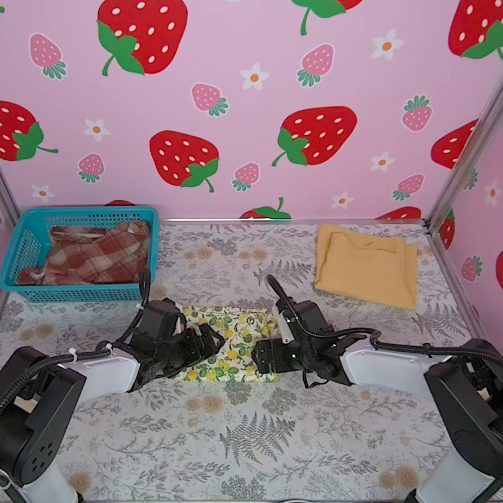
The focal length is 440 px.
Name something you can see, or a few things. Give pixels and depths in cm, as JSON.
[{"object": "red plaid skirt", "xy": [113, 255], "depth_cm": 110.7}, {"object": "teal plastic basket", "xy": [31, 237], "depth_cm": 113.4}]
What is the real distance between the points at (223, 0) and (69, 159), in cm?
53.1
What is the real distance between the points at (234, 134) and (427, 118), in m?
0.461
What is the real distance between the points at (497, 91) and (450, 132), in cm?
12.5
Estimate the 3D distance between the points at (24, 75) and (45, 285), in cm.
45.9
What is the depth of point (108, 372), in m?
0.613
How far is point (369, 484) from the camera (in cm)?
80.8
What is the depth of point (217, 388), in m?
0.930
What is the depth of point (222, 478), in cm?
81.8
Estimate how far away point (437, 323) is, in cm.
103.6
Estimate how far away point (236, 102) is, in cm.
99.7
